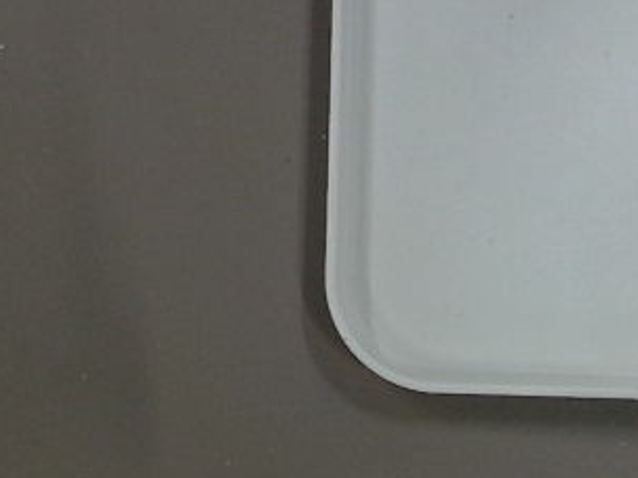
(1) Estimate the camera's range to the point at (x=93, y=51). Answer in mm.
Solution: About 326 millimetres
(2) Need depth of the point at (x=409, y=165) from the camera. Answer in mm.
Solution: About 326 millimetres
(3) How far do you reckon the point at (x=123, y=41) is from the point at (x=409, y=165) in mm?
Solution: About 102 millimetres
(4) What is the depth value of the point at (x=401, y=390) in mm?
Solution: About 306 millimetres
